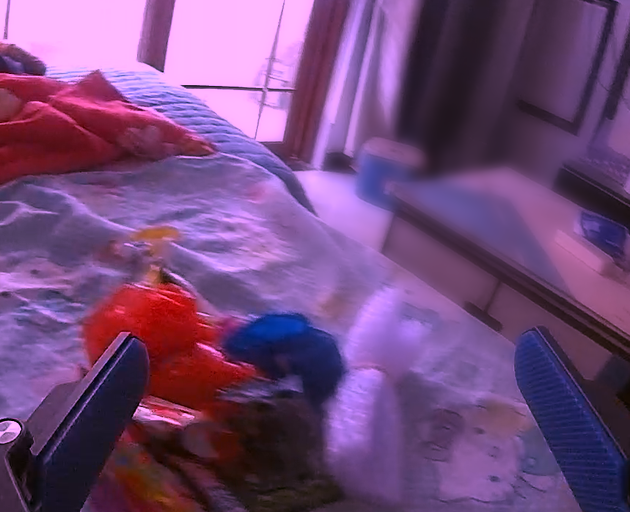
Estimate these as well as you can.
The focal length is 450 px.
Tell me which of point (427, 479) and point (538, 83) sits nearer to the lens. Point (427, 479)
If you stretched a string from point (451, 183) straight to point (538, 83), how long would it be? Roughly 1.58 metres
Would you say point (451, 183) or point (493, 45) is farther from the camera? Point (493, 45)
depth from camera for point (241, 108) Roughly 1.98 metres
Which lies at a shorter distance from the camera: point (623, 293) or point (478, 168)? Point (623, 293)
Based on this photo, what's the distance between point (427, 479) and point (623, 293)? Roughly 0.86 metres
